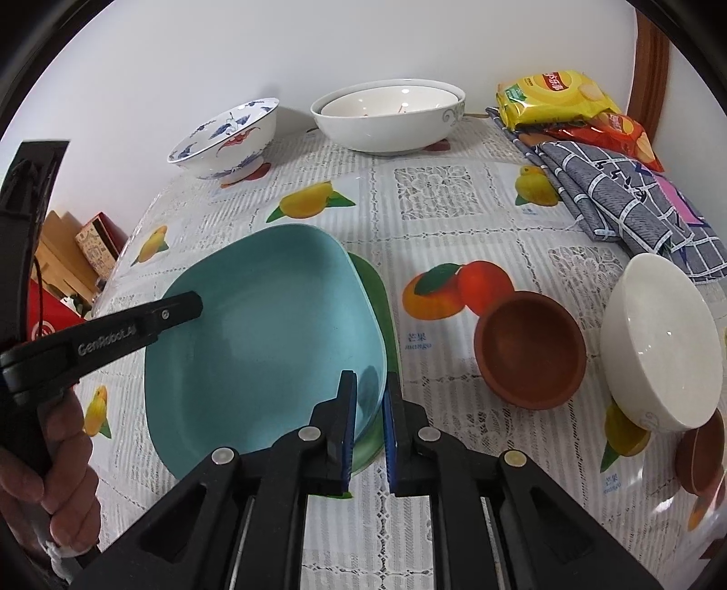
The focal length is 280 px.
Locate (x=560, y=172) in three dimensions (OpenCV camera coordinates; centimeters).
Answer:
(19.7, -14.2, 21.4)

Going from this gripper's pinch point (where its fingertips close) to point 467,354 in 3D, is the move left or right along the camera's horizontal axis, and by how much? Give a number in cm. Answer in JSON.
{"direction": "right", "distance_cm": 6.1}

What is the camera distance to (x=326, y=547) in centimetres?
11.7

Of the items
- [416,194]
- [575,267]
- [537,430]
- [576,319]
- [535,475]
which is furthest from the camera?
[416,194]

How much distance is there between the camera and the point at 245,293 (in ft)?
0.587

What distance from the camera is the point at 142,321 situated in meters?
0.116

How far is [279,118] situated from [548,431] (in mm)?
532

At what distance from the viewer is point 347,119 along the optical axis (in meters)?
0.236

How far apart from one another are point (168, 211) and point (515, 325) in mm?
479

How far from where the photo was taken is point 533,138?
0.286 meters

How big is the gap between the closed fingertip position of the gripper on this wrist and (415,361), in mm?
51

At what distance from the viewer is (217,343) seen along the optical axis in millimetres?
164

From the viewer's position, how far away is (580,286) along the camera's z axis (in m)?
0.178

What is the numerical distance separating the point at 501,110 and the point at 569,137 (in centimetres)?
11.0

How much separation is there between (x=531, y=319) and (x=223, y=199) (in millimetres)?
370

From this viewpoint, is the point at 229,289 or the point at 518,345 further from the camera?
the point at 229,289

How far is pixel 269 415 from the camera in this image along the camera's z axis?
5.56 inches

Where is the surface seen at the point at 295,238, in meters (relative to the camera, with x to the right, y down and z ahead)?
(-0.049, -0.046, 0.175)

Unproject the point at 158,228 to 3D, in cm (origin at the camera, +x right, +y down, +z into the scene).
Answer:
(-31.8, -12.2, 32.1)

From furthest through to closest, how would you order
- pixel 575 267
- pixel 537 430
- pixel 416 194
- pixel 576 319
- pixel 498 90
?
pixel 498 90 → pixel 416 194 → pixel 575 267 → pixel 576 319 → pixel 537 430

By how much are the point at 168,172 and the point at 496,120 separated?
2.049ft

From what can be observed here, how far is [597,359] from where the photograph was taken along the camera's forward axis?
147 mm

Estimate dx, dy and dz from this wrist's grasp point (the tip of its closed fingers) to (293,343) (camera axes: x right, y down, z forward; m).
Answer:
(-0.046, -0.016, 0.031)

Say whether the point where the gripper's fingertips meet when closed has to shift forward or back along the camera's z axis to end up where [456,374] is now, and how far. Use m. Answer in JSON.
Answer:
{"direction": "forward", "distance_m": 0.034}

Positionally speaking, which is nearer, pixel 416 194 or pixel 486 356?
pixel 486 356

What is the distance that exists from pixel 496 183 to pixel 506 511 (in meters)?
0.289

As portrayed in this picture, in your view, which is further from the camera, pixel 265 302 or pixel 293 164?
pixel 293 164
